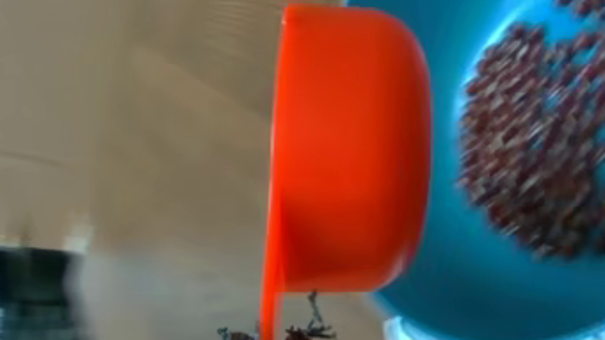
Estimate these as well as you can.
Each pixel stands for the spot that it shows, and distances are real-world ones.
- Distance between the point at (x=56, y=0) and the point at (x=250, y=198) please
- 53.8 centimetres
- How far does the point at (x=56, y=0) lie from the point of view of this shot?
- 83.9 centimetres
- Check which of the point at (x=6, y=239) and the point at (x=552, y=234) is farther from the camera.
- The point at (x=6, y=239)
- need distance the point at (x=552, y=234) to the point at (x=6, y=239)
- 96.3 centimetres
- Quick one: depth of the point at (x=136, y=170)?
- 79.3 centimetres
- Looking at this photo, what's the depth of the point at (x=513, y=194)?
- 23.1 centimetres
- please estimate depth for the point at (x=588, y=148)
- 21.5 centimetres
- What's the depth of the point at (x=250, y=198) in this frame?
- 50.7 centimetres
